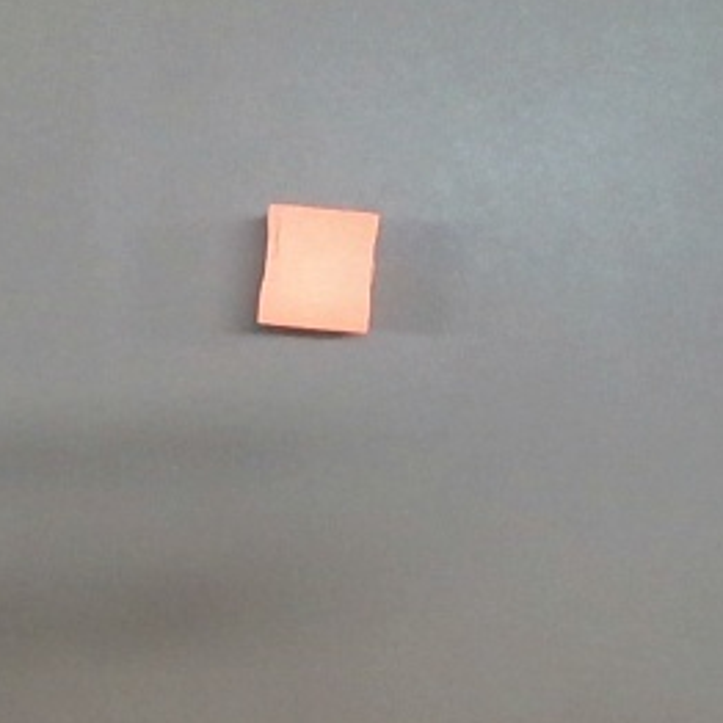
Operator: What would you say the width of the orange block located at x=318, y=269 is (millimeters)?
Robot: around 64 mm
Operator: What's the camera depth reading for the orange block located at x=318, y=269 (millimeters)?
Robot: around 573 mm
